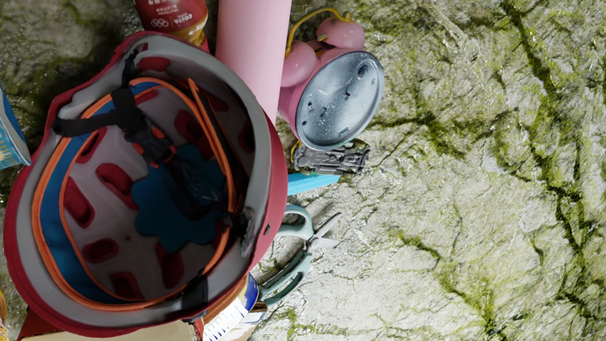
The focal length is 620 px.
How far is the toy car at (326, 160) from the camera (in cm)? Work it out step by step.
Opposite edges: (291, 161), (368, 155)
Real span ~ 9.3 cm
Span in the image = sqrt((368 - 291)**2 + (161 - 155)**2) = 77 px
Distance from the camera = focal length * real span / span in the image = 620 * 9.3 / 77 = 74.9 cm
